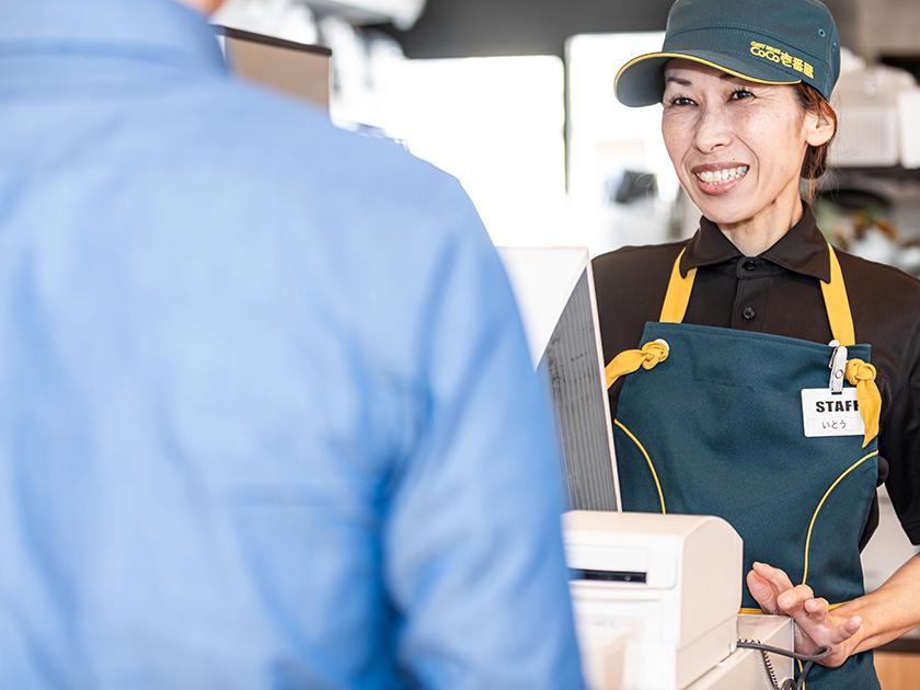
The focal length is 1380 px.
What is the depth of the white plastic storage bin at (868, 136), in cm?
306.4
